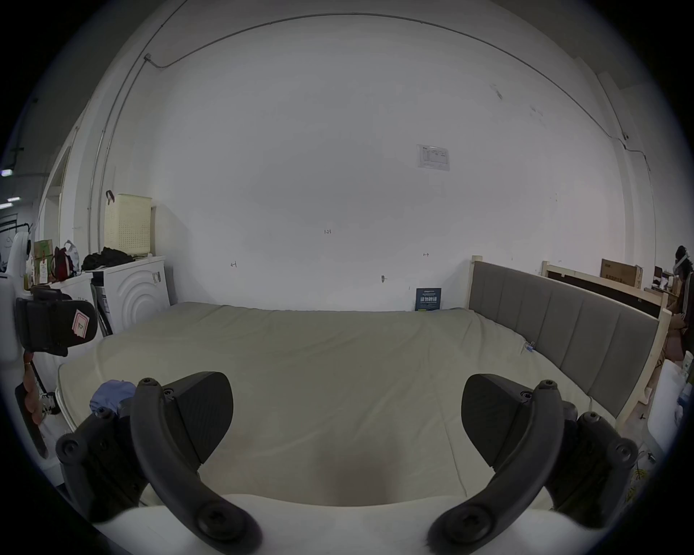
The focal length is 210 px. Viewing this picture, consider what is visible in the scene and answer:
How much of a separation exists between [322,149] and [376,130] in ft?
1.197

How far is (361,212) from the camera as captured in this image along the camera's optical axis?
118.7 cm

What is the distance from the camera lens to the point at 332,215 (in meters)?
1.194

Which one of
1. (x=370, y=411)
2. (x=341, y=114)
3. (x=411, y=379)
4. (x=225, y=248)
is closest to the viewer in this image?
(x=370, y=411)

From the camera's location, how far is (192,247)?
1.234 meters

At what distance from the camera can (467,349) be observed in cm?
68.8

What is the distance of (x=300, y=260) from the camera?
1.247 meters

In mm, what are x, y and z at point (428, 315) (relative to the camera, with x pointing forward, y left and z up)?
(1100, -464, -219)

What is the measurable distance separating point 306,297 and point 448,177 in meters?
1.217

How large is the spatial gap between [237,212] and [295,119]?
73.9 cm

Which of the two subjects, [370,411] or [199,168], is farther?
[199,168]

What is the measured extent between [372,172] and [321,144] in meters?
0.374

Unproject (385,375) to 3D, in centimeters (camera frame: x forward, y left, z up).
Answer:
(60.1, -12.3, -31.1)

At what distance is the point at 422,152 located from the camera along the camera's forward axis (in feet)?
3.618

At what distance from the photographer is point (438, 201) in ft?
3.818

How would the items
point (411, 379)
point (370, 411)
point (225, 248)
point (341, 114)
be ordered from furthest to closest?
point (225, 248), point (341, 114), point (411, 379), point (370, 411)

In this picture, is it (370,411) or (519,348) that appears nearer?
(370,411)

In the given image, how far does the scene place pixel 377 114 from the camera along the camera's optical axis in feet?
3.457

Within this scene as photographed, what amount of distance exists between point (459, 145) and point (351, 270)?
115.1 cm

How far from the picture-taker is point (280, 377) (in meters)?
0.573

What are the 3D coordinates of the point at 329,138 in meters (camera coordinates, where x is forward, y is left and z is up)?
(1.099, 0.109, 0.879)

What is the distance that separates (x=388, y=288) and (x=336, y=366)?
0.724 meters

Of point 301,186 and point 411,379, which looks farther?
point 301,186
